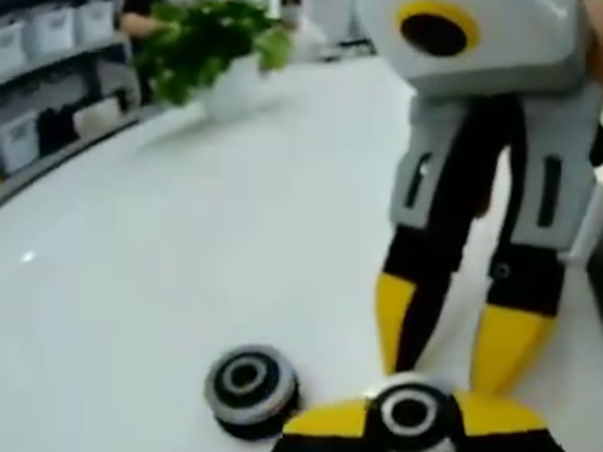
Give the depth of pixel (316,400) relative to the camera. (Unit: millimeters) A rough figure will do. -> approximately 151 mm
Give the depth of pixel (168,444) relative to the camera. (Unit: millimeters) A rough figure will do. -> approximately 144 mm
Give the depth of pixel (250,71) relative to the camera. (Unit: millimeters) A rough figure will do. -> approximately 736 mm
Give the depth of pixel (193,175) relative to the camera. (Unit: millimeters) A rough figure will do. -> approximately 478 mm
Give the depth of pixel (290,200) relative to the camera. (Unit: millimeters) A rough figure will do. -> approximately 342 mm
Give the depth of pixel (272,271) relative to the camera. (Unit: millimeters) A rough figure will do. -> approximately 247 mm
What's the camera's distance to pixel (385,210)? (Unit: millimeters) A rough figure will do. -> approximately 285 mm
